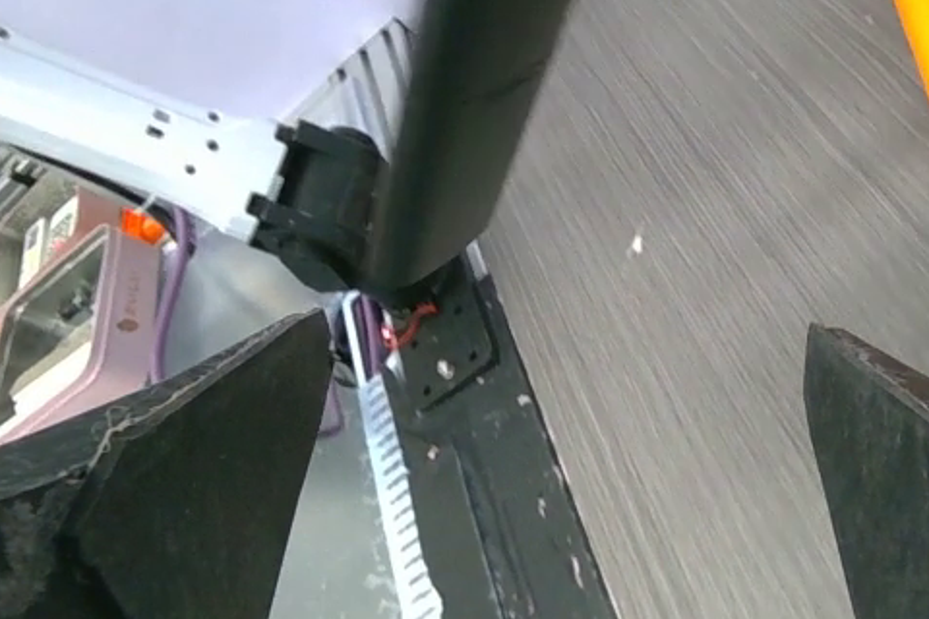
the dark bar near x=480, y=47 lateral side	left
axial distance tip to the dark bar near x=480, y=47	3.4 centimeters
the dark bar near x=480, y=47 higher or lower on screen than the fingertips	higher
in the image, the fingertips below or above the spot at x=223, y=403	above
